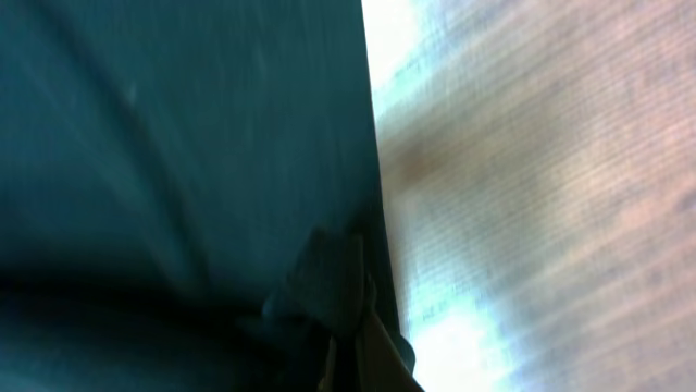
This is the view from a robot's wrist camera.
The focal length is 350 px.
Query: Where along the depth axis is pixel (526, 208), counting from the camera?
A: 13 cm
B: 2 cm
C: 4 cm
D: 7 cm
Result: A
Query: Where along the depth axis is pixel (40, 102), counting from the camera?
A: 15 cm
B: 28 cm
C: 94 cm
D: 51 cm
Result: A
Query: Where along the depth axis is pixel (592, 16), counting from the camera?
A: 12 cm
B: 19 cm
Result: A
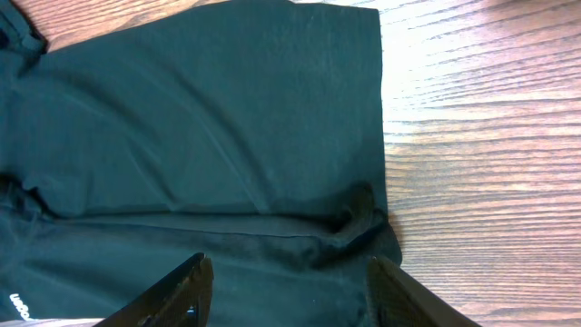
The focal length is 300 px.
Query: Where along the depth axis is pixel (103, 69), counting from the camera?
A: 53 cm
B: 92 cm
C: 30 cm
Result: C
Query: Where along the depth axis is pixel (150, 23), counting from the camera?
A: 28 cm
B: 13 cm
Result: A
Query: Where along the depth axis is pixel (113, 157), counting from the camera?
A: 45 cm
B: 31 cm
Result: B
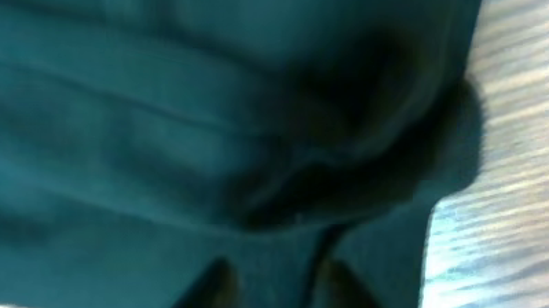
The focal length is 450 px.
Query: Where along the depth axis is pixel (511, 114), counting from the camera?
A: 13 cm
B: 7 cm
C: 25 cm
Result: A
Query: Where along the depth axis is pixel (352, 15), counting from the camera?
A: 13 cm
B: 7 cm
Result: A
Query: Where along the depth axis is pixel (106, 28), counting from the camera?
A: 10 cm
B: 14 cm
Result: B
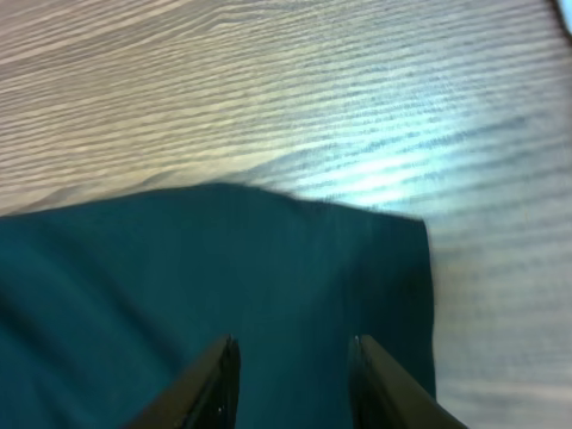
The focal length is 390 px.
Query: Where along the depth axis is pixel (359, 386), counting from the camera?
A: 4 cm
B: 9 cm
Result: B
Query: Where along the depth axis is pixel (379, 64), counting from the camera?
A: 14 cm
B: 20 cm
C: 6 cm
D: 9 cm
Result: B
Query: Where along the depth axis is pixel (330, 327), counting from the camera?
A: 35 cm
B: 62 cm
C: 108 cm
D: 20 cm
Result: D
